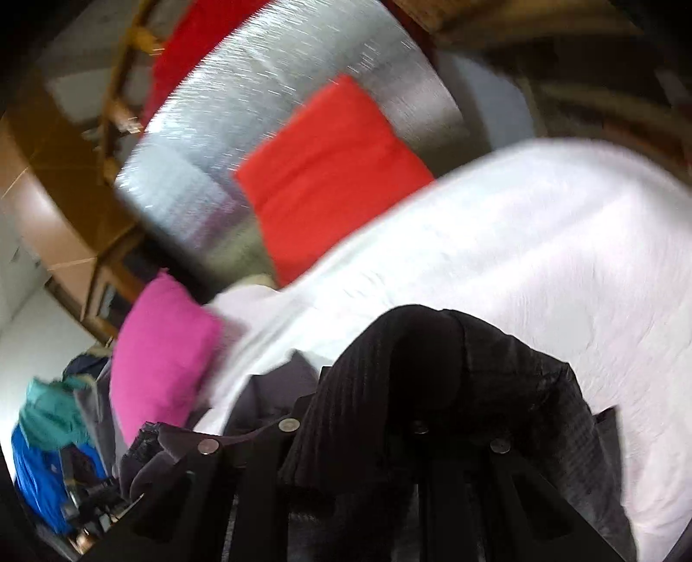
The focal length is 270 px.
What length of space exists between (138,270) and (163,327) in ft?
1.756

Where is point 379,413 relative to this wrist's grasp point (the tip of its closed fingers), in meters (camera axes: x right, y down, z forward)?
(0.007, -0.004, -0.056)

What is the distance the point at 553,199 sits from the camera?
0.203 m

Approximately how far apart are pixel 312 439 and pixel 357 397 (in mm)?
18

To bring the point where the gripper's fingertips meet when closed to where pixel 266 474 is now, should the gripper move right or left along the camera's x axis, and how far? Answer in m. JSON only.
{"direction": "left", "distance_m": 0.024}

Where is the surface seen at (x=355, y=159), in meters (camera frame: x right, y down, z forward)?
(0.010, -0.260, 0.428)

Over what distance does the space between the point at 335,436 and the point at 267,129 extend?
696 mm

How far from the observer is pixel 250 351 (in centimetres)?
38.0

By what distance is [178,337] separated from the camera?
33.4 cm

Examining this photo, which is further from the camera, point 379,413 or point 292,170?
point 292,170

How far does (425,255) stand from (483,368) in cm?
21.0

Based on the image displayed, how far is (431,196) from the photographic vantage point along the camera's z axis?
0.350 meters

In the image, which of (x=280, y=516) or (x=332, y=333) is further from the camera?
(x=332, y=333)

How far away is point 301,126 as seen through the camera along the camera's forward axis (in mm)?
478

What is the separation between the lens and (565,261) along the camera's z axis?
162 millimetres

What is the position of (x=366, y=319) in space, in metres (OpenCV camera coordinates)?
(0.016, 0.015, 0.269)

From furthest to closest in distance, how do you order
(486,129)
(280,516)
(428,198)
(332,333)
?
(486,129)
(428,198)
(332,333)
(280,516)

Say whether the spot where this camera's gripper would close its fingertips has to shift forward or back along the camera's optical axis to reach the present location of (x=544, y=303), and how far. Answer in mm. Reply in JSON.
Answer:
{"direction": "forward", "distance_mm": 29}

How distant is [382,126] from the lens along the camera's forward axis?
408 mm

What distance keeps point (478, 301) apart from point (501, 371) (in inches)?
5.01

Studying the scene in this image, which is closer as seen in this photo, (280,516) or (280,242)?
(280,516)

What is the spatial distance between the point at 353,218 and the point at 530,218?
288 millimetres

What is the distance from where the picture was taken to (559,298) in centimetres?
15.2

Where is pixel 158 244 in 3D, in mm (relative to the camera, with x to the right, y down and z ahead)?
(-676, -210, 746)

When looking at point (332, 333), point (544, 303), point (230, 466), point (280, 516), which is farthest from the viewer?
point (332, 333)

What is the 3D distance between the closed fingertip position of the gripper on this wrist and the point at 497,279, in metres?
0.153

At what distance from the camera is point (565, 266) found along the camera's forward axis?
16.0 centimetres
